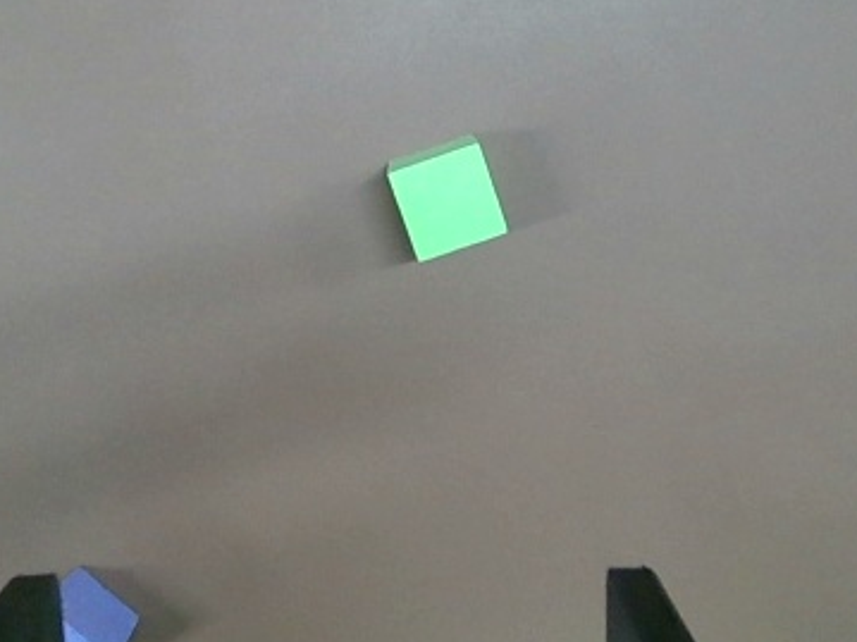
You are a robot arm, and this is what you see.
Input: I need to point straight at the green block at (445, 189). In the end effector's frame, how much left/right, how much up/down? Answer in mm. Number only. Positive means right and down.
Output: [43, -47]
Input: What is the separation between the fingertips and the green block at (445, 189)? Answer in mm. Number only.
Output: 432
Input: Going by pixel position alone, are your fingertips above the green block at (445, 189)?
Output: no
